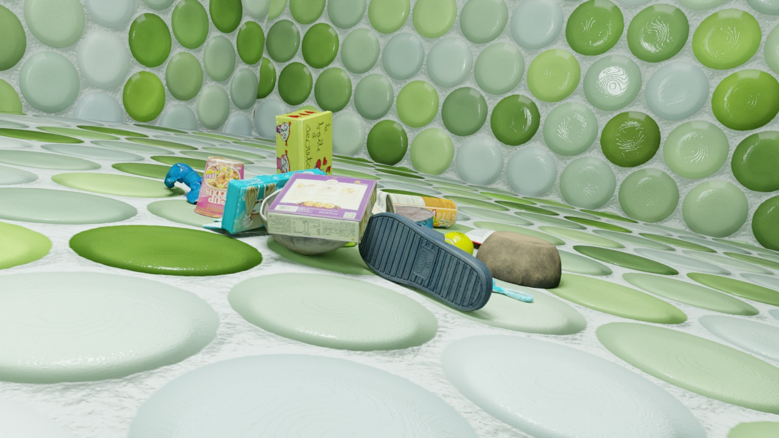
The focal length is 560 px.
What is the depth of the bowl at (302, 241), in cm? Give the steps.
Edges: (263, 201), (329, 252)
Physical size ≈ 14.1 cm
Size in pixels = √((329 - 263)² + (252 - 201)²) = 83 px
Depth = focal length × physical size / size in pixels = 560 × 14.1 / 83 = 95.1 cm
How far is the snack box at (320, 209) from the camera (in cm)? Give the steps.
Edges: (267, 205), (368, 221)
Physical size ≈ 16.1 cm
Size in pixels = √((368 - 267)² + (221 - 205)²) = 102 px
Depth = focal length × physical size / size in pixels = 560 × 16.1 / 102 = 88.4 cm
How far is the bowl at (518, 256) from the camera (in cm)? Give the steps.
Edges: (477, 249), (561, 268)
Physical size ≈ 16.2 cm
Size in pixels = √((561 - 477)² + (268 - 249)²) = 86 px
Depth = focal length × physical size / size in pixels = 560 × 16.2 / 86 = 105.5 cm
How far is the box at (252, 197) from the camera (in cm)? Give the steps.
Edges: (204, 226), (325, 173)
Physical size ≈ 24.5 cm
Size in pixels = √((325 - 204)² + (226 - 173)²) = 132 px
Depth = focal length × physical size / size in pixels = 560 × 24.5 / 132 = 103.9 cm
